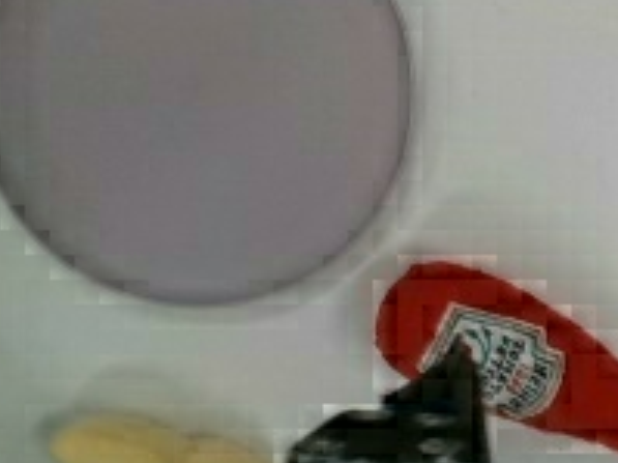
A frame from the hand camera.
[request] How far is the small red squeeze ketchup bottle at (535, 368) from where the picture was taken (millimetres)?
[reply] 543
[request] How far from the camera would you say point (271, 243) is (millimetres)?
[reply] 571
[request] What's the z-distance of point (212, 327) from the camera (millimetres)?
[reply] 585
